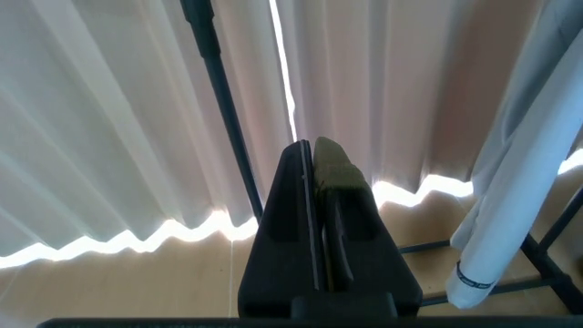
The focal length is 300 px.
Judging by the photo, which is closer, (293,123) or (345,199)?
(345,199)

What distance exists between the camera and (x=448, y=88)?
2.529 ft

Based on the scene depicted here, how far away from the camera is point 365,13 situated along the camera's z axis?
63.5 centimetres

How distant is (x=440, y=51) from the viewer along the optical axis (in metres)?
0.701

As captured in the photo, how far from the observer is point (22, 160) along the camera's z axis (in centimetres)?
79.0

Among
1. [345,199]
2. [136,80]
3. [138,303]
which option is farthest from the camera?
[138,303]

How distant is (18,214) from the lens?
0.929 m

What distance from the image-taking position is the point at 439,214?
0.986m

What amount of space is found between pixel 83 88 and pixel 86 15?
7.27 inches

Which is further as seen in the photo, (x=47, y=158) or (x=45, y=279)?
(x=45, y=279)

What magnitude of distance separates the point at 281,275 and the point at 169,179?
892 millimetres

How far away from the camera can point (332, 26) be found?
666 mm

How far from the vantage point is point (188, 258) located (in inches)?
39.83

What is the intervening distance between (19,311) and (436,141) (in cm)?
143.1

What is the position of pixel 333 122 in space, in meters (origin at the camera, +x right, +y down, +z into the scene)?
(0.135, -0.119, 0.837)

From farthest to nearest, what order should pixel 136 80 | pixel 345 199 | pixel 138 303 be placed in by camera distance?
1. pixel 138 303
2. pixel 136 80
3. pixel 345 199

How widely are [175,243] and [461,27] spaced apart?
3.504ft

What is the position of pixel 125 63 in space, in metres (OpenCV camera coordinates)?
(-0.358, -0.226, 0.659)

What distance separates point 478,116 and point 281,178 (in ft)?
3.022

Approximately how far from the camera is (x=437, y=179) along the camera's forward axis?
101.7 centimetres

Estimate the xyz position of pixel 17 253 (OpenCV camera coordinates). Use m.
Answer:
(-0.964, 0.322, 1.065)

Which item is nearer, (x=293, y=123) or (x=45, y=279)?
(x=293, y=123)
